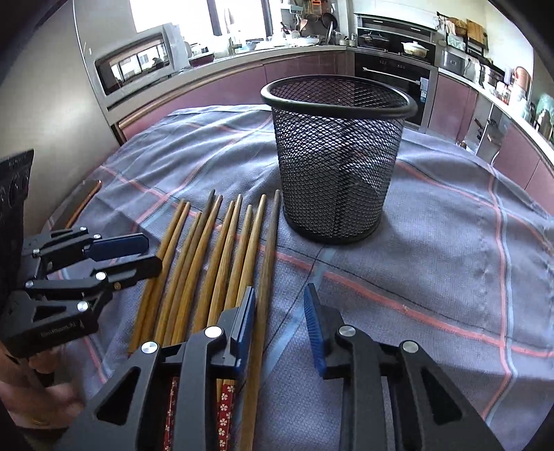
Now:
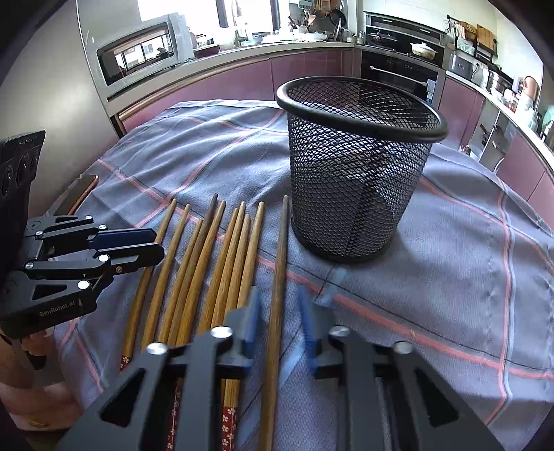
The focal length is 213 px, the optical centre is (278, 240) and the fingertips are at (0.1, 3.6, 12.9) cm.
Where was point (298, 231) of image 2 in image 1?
[289, 217]
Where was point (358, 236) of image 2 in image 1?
[346, 217]
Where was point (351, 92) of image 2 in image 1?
[332, 88]
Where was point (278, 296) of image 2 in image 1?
[268, 276]
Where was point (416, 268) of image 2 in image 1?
[405, 247]
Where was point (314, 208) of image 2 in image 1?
[302, 194]
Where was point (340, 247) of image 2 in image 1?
[328, 229]
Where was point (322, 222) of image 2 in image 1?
[310, 207]
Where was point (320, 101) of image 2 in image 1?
[303, 98]
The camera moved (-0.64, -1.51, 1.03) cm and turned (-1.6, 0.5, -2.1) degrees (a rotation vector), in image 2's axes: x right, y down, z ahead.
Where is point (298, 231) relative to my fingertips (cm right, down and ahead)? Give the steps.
Match in image 1: (289, 217)
Lens distortion: small
Corrected for the turn = (289, 217) rotated by (1.6, -0.5, 2.1) degrees = (288, 211)
Disparity in y = 211 - 231 = -20 px
Pixels from centre = 211 - 240 = -29 px
Depth = (focal length * move down - pixels from centre * move ahead) / disparity = (213 * (-1.51) - (-29) * 1.03) / (-20) = (-321.63 - (-29.87)) / (-20) = -291.76 / (-20) = 14.6 cm
Right of the camera = (x - centre x) * depth / focal length = (298 - 278) * 14.6 / 213 = 1.4 cm
Down from the camera = (y - centre y) * depth / focal length = (231 - 240) * 14.6 / 213 = -0.6 cm
From the fingertips = (right, down, depth) - fingertips = (1.4, -0.6, 14.6) - (0.1, 3.6, 12.9) = (1.3, -4.2, 1.7) cm
Between the fingers? no
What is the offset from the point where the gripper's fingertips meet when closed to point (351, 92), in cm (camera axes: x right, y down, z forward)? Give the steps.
Match in image 1: (332, 88)
Lens distortion: too large to triangulate
Depth by eye ~ 11.2 cm
Right of the camera ~ 5.0 cm
Down from the camera ~ -9.9 cm
From the fingertips = (right, down, depth) - fingertips = (5.0, -9.9, 11.2) - (0.1, 3.6, 12.9) = (4.9, -13.5, -1.7) cm
Between the fingers? no
